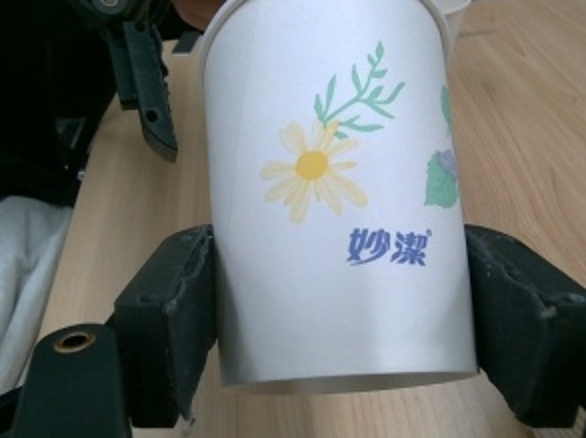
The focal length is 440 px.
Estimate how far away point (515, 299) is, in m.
0.074
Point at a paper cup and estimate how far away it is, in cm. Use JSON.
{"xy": [347, 311], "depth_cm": 7.4}
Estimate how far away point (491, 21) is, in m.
0.459
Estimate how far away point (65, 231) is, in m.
0.327
